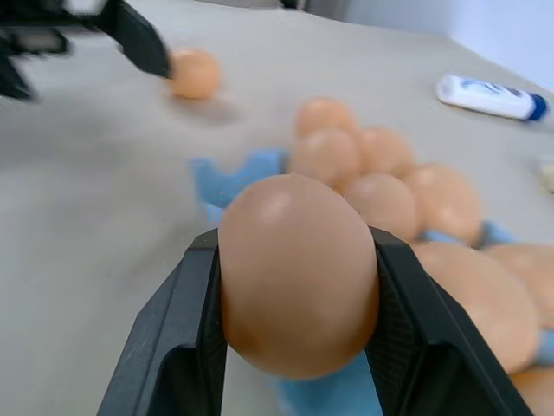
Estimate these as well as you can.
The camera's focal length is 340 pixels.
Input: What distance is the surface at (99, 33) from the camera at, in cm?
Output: Approximately 22.5 cm.
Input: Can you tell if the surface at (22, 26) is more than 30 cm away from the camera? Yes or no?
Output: No.
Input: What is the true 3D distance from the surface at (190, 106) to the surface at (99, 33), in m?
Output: Looks like 0.085 m.
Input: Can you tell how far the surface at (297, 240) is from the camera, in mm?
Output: The surface at (297, 240) sits about 67 mm away.
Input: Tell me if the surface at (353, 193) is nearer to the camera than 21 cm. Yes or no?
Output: Yes.
